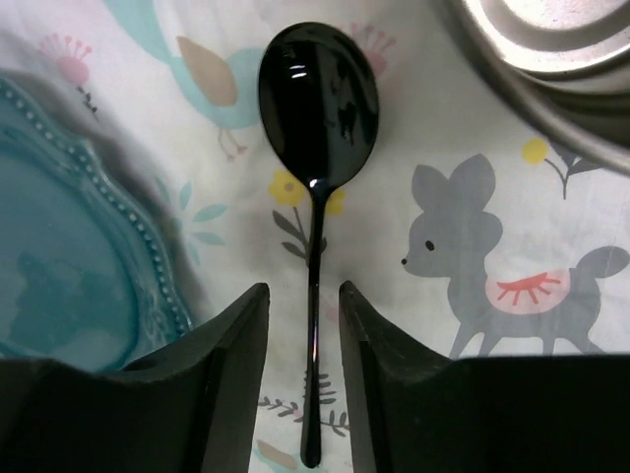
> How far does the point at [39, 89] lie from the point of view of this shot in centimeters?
15.2 cm
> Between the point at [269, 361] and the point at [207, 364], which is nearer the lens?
The point at [207, 364]
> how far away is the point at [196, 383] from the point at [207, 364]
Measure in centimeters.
1.0 cm
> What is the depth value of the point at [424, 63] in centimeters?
11.4 cm
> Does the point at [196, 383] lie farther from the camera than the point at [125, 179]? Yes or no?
No
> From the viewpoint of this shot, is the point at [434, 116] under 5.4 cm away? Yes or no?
No
